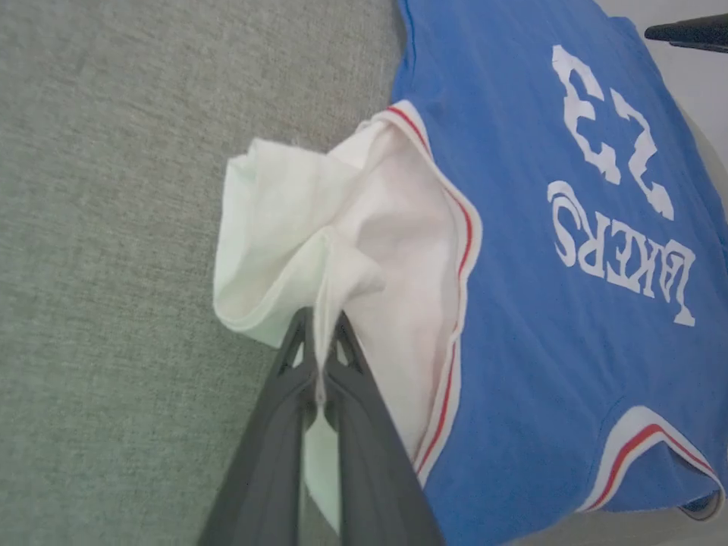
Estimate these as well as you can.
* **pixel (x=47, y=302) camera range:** 87 millimetres
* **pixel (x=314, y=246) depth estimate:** 97 millimetres
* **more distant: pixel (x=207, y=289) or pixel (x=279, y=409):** pixel (x=207, y=289)
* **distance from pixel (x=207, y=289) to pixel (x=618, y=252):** 222 millimetres
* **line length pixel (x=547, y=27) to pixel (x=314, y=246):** 215 millimetres
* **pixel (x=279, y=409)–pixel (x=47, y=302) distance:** 68 millimetres
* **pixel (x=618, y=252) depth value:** 221 millimetres
